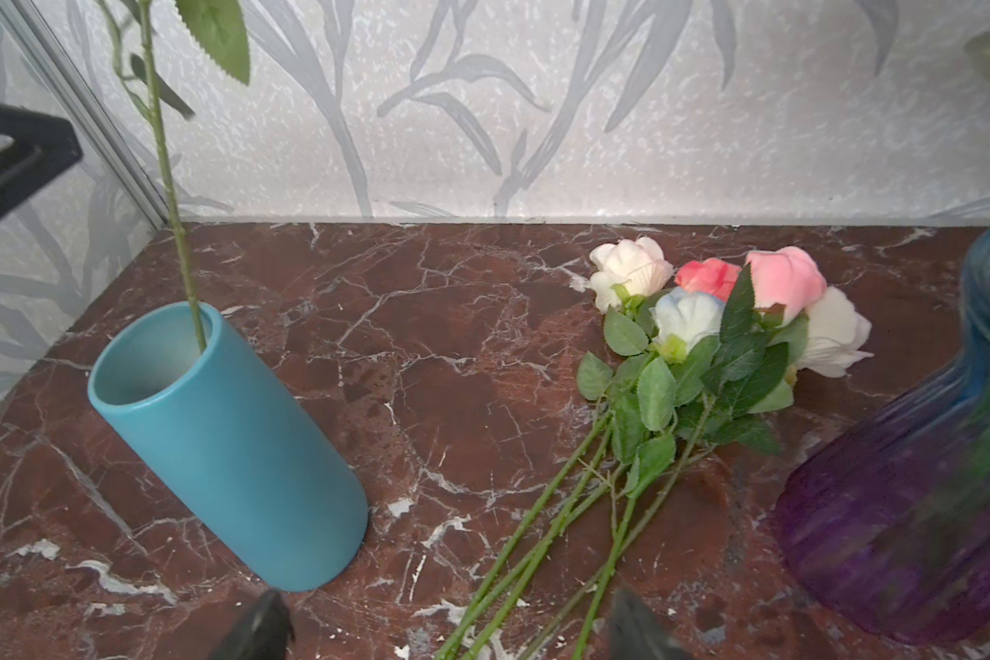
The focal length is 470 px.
Q1. Would a coin placed midway between the blue vase at 209,416 and the purple vase at 949,501 be on the right of the purple vase at 949,501 in the photo?
A1. no

Q2. Which way should a virtual pan shift the view, right or left, so that the purple vase at 949,501 drifts toward the centre?
A2. right

Q3. If the camera were level and pointing due south, would the blue vase at 209,416 be toward the west or east?
A3. east

